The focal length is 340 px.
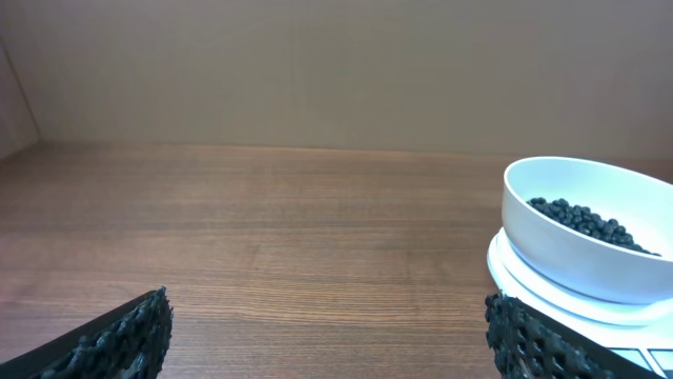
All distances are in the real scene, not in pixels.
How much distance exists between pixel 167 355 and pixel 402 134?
0.48 metres

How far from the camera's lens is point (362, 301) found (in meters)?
0.32

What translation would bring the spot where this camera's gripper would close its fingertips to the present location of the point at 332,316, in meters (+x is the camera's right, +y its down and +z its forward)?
(-0.003, 0.077, 0.205)

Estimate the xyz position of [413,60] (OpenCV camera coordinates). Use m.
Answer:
(0.123, -0.209, 0.549)

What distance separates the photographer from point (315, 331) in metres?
0.29

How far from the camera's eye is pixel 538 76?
559mm

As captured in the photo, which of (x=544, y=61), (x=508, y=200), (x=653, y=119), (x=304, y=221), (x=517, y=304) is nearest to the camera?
(x=517, y=304)

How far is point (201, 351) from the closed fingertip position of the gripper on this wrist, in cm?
22.2

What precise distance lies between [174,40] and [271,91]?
0.17 meters

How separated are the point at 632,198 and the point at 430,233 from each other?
20.2cm

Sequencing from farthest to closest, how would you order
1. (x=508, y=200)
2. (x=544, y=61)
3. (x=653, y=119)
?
(x=653, y=119) → (x=544, y=61) → (x=508, y=200)

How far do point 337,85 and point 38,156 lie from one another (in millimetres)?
506

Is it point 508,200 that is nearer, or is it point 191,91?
point 508,200

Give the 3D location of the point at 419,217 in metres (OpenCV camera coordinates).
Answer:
(0.104, 0.035, 0.438)

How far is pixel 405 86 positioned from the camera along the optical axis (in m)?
0.57

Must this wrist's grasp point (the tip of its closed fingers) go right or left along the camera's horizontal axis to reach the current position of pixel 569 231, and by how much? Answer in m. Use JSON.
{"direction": "right", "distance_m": 0.169}

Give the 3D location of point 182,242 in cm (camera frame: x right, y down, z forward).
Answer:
(-17.3, 5.8, 37.9)

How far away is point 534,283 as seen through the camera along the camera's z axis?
294 millimetres

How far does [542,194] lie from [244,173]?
40.0 centimetres

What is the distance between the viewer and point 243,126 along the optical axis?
60.5cm

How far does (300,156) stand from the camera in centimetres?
58.9

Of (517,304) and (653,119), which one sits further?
(653,119)

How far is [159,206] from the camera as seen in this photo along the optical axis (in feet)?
1.44

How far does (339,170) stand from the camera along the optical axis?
0.55 meters

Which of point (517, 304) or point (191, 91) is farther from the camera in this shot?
point (191, 91)

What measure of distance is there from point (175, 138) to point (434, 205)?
1.529 feet

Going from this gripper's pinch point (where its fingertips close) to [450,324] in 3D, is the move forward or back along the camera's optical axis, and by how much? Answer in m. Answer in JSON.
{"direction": "forward", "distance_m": 0.201}
